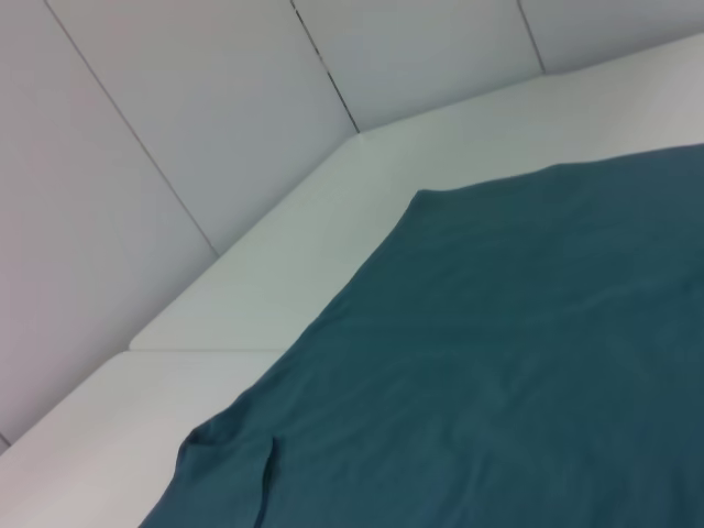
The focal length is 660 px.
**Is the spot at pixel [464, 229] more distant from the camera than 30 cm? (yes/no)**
Yes.

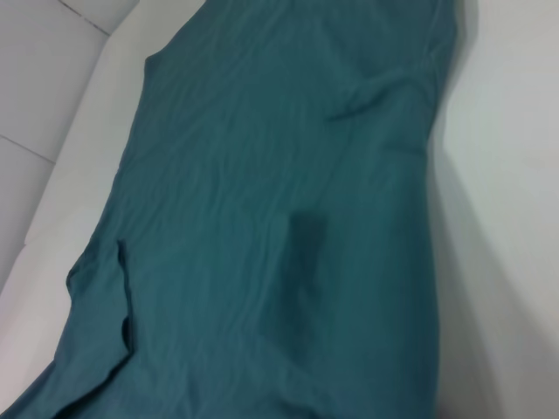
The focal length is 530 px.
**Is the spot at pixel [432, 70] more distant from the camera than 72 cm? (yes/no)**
No.

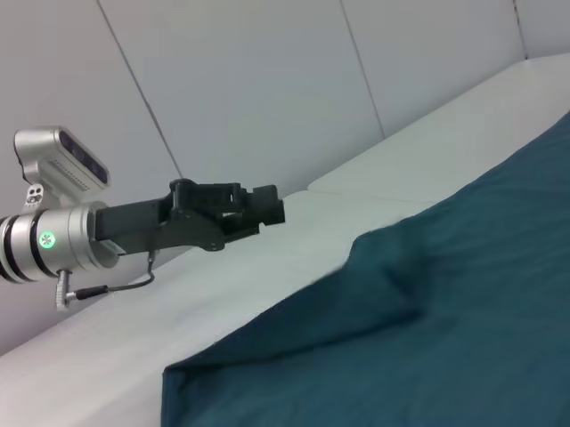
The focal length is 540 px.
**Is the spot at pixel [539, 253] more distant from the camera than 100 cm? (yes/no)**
No.

